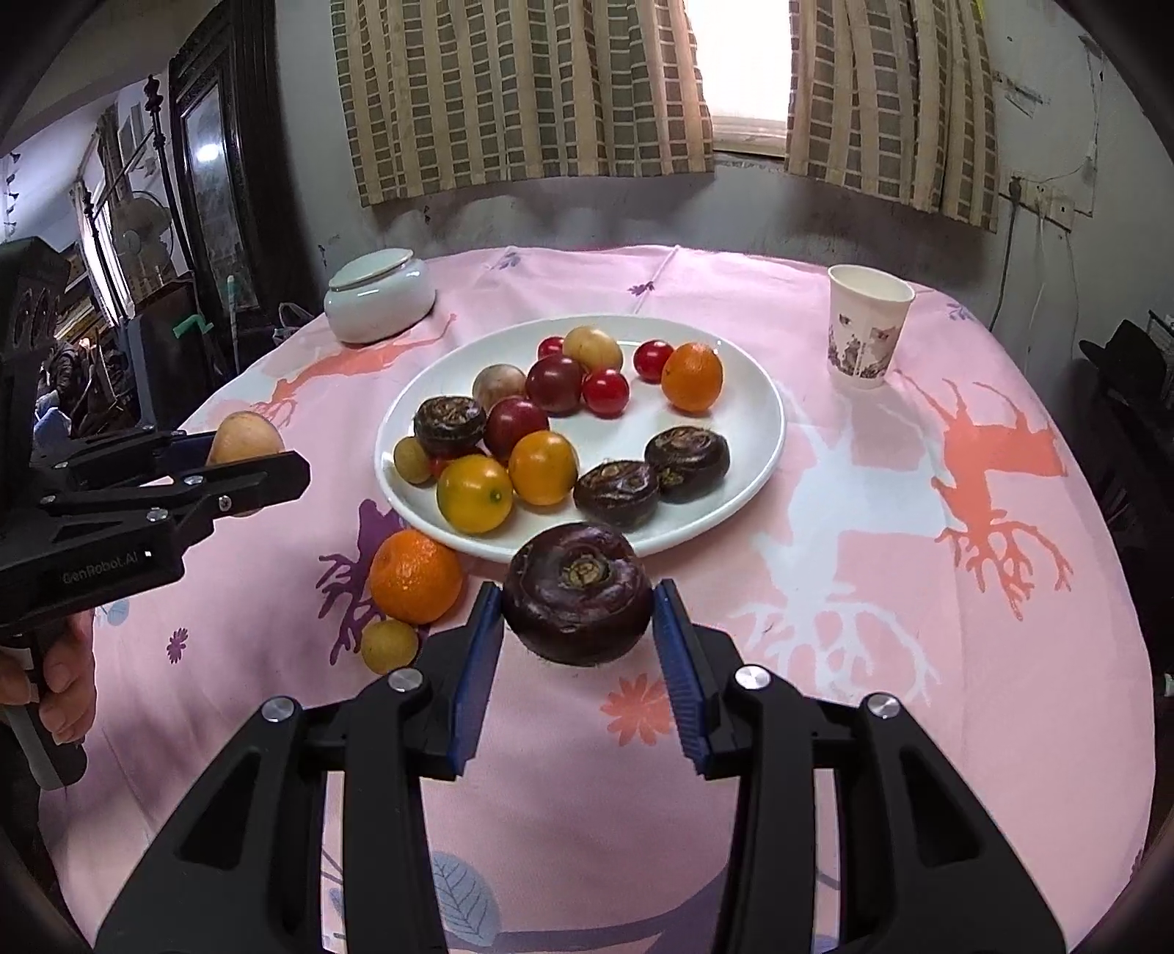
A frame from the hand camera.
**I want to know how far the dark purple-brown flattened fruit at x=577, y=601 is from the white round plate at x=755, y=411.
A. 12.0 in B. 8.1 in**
B. 8.1 in

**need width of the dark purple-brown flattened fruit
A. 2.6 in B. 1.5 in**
B. 1.5 in

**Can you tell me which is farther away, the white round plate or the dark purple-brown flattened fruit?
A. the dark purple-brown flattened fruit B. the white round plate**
B. the white round plate

